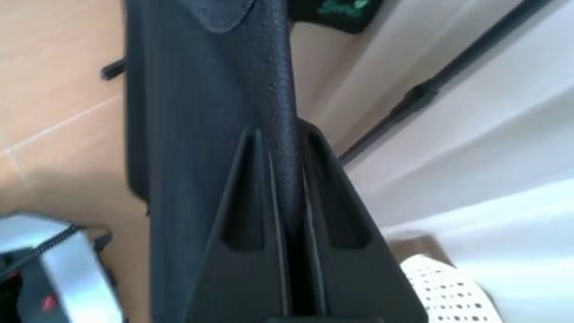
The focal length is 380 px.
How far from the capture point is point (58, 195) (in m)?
1.05

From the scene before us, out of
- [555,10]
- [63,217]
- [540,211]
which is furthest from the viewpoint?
[63,217]

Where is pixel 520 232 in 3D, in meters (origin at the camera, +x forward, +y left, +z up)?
(0.859, -0.494, -0.151)

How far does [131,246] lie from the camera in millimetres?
1085

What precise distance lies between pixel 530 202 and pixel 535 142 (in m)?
0.15

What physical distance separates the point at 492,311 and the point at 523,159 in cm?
55.5

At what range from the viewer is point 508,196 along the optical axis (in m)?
0.82

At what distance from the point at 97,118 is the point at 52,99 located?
152mm

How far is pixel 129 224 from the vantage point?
110.2 cm

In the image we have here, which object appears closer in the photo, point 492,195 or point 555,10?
point 555,10

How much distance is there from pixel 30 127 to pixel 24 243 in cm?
45.7

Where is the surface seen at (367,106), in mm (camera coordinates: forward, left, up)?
(1001, -203, 143)

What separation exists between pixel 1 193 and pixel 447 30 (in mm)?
1190

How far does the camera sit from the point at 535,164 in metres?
0.72

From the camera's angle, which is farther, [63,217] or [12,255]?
[63,217]

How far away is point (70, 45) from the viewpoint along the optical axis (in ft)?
4.00

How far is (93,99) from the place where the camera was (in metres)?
1.19

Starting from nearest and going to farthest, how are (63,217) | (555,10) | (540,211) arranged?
(555,10) → (540,211) → (63,217)

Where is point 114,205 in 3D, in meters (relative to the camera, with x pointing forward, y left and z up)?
(1.105, 0.522, -0.134)

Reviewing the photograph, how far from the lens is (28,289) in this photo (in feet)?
2.68

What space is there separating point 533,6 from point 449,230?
75.9 centimetres

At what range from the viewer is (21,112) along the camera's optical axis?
3.590ft

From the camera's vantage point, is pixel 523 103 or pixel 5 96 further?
pixel 5 96
